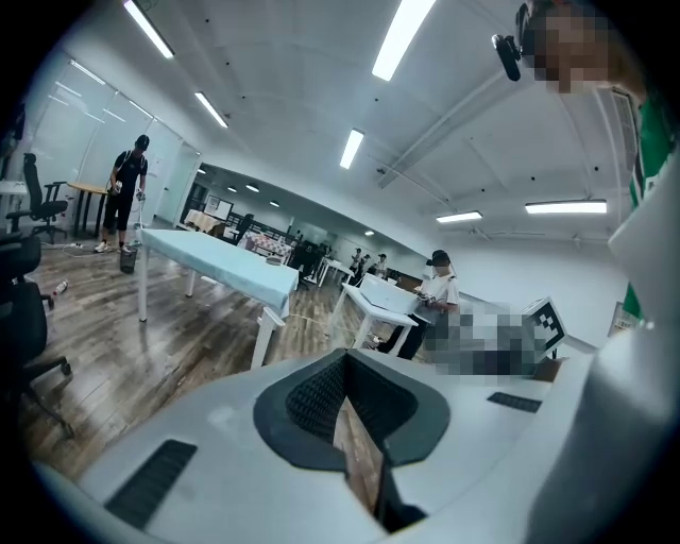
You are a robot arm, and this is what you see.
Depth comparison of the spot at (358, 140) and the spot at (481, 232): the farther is the spot at (481, 232).
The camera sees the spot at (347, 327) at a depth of 2.62 metres.
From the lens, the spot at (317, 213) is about 5.12 metres away.
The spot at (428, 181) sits 3.13 metres from the camera.
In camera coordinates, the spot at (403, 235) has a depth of 4.65 metres.
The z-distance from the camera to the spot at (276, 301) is 0.91 metres.
